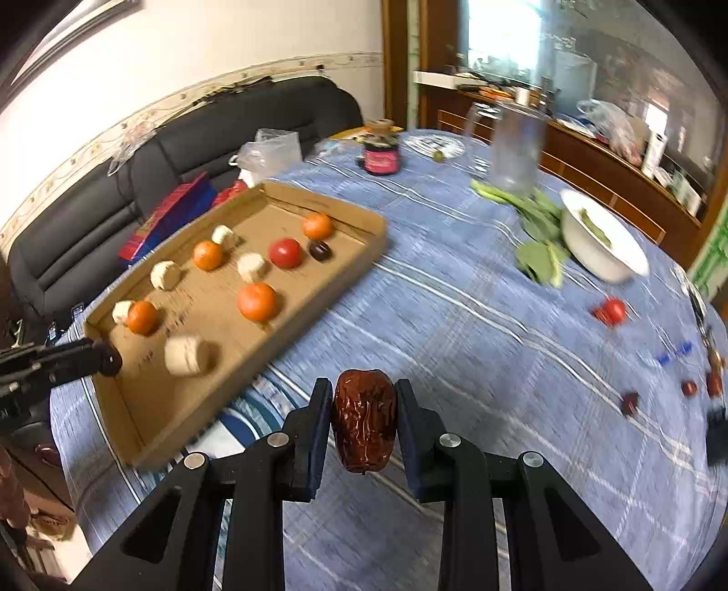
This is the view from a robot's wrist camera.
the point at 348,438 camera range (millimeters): 97
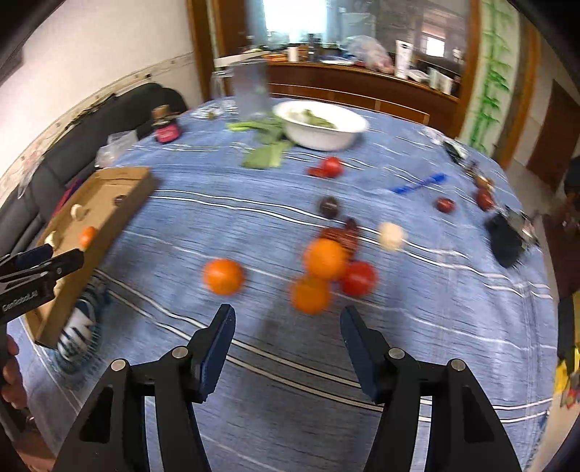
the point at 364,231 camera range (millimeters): 231
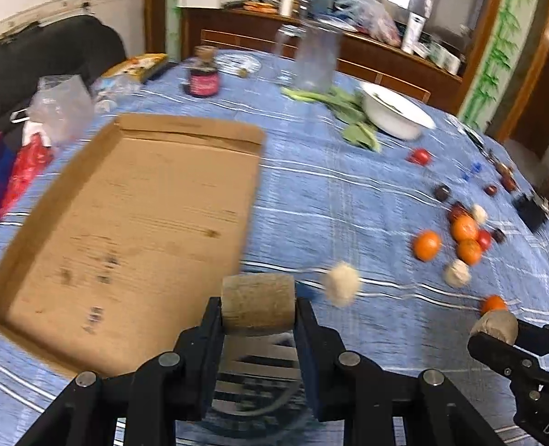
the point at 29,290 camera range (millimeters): 177
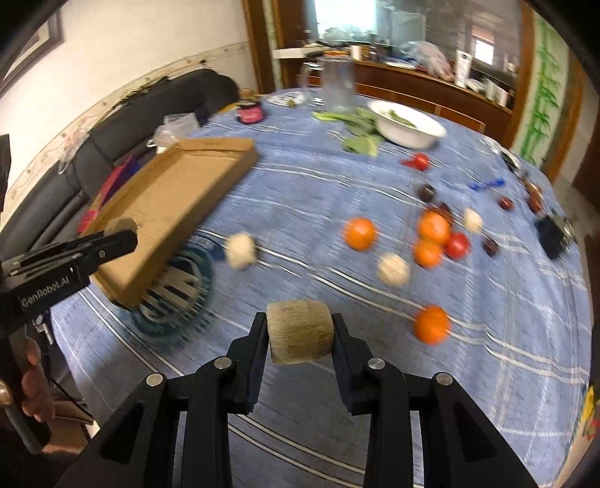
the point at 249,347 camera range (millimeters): 85
